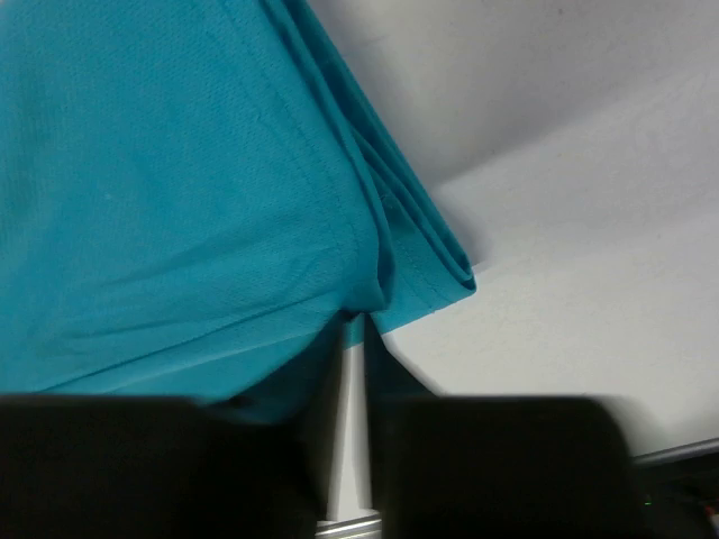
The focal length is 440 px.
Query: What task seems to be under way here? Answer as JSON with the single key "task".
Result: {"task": "handling or folding a piece of cloth"}
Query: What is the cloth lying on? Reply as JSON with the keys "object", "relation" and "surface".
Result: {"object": "teal cloth", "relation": "on", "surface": "white surface"}
Query: Camera-to-teal hem @ (169, 168) range?
Result: About 167 mm from the camera.
Query: Compute the norm of the vector from the teal hem @ (169, 168) to pixel (258, 52).
Result: Around 60 mm.
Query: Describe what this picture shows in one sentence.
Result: A dark two-fingered gripper is at the corner of a folded teal cloth that lies on a white surface.
